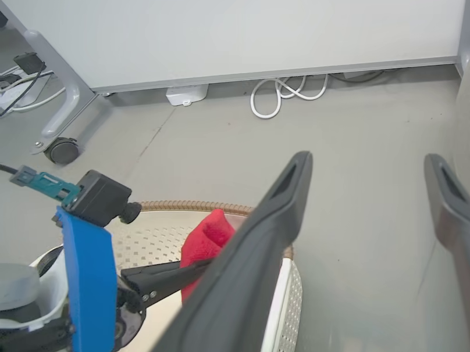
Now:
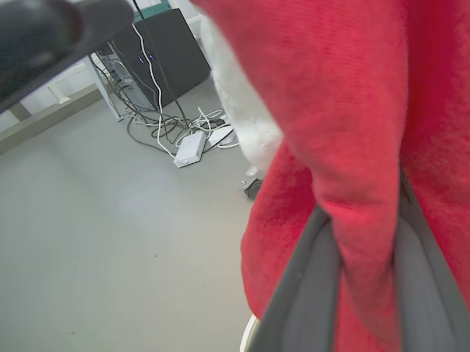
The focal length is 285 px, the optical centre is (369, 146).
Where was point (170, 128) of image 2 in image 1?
out of view
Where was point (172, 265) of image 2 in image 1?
out of view
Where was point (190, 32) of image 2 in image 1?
out of view
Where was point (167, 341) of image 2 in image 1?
out of view
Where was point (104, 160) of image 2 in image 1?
out of view
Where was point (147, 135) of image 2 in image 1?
out of view
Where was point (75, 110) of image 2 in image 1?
out of view
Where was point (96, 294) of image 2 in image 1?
out of view
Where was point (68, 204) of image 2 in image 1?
out of view
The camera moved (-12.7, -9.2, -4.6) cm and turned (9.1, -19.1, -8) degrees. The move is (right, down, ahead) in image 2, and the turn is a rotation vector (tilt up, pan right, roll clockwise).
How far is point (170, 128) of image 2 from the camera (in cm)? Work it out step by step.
In image 1: out of view, so can't triangulate
Depth by eye: about 139.7 cm
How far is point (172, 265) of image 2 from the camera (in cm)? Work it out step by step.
In image 1: out of view, so can't triangulate
Depth by eye: about 73.1 cm
